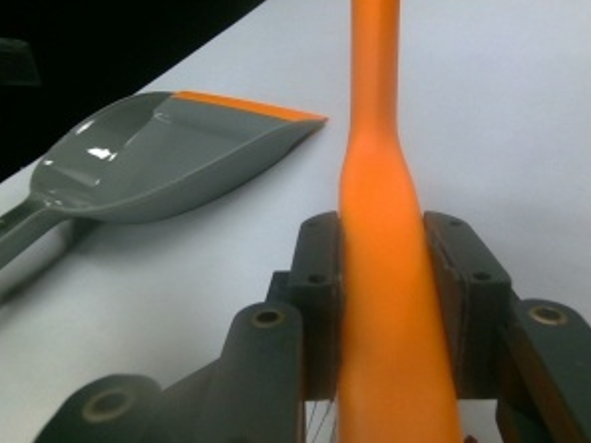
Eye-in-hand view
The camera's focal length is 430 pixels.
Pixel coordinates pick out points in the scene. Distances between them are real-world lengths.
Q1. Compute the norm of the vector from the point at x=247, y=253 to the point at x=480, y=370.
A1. 6.1 inches

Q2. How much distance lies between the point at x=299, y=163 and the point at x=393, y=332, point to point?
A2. 7.2 inches

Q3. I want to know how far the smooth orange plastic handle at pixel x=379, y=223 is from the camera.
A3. 3.7 inches

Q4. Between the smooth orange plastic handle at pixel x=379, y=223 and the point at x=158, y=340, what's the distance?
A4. 5.6 inches

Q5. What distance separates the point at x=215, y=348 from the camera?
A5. 7.2 inches

